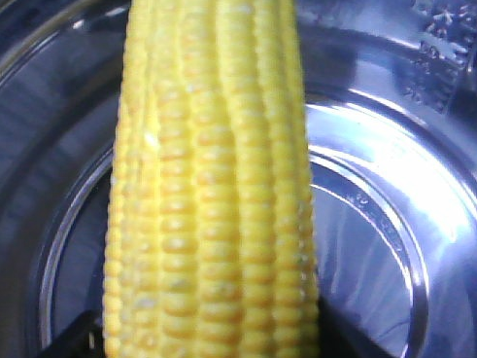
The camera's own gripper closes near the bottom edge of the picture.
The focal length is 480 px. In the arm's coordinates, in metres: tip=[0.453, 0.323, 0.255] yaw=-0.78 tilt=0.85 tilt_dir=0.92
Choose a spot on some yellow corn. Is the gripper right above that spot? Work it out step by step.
Yellow corn: at (211, 213)
Going straight down, the gripper lands at: (209, 343)
Gap right in the image ≈ 0.006 m
Gap up in the image ≈ 0.015 m
Image right, in the arm's axes = (cos(yaw), sin(yaw)) = (cos(-0.78), sin(-0.78)) = (0.711, -0.703)
Image up, in the arm's axes = (-sin(yaw), cos(yaw)) = (0.703, 0.711)
Move = gap right × image right + gap up × image up = 0.006 × (0.711, -0.703) + 0.015 × (0.703, 0.711) = (0.015, 0.006) m
Target = tip + move = (0.453, 0.323) + (0.015, 0.006) = (0.468, 0.329) m
Distance to move = √(0.015² + 0.006²) = 0.016 m
Lined up (within 0.02 m)? 0.016 < 0.02, so yes
